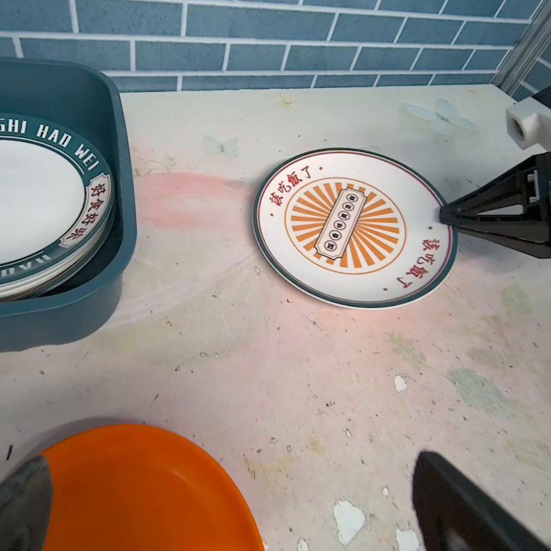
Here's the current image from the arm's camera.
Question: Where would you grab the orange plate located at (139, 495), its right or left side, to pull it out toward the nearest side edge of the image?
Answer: Left.

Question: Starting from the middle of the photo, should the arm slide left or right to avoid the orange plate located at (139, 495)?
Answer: Right.

